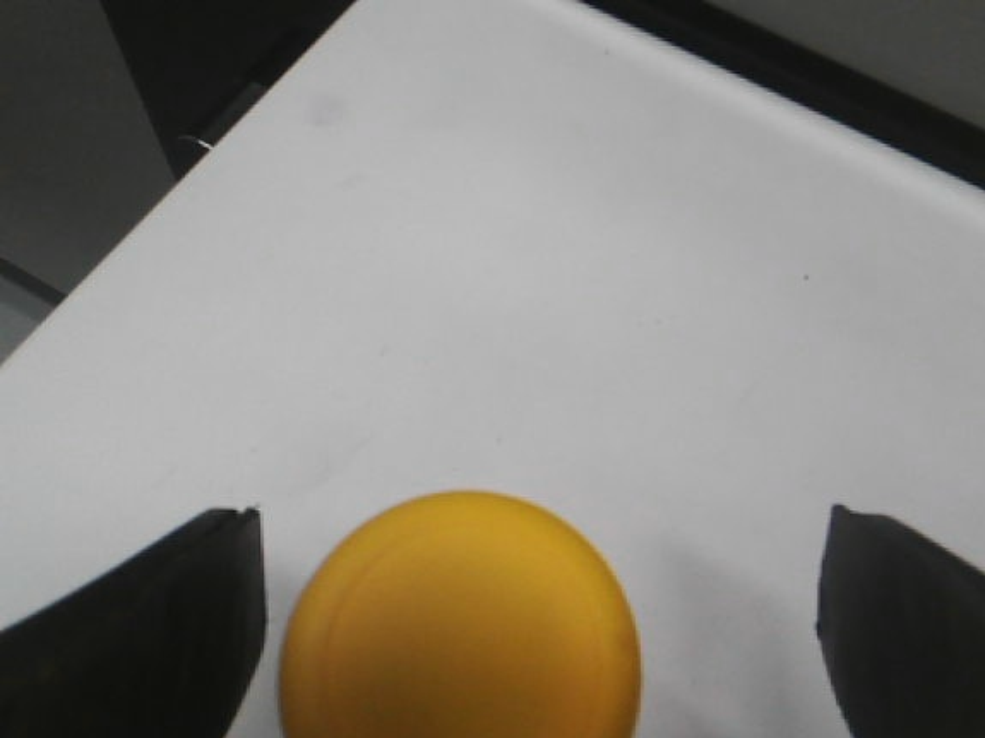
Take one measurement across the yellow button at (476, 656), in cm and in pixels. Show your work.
Real size: about 3.7 cm
Opposite edges: (283, 656), (638, 656)
Size in pixels = 638 - 283 = 355 px
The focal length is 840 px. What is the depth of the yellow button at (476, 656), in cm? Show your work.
Distance = focal length * real size / size in pixels = 840 * 3.7 / 355 = 8.8 cm
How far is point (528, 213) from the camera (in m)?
0.209
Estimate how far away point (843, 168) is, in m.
0.228
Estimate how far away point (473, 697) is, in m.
0.086
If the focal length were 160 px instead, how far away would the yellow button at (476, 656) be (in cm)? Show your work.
Distance = focal length * real size / size in pixels = 160 * 3.7 / 355 = 1.7 cm
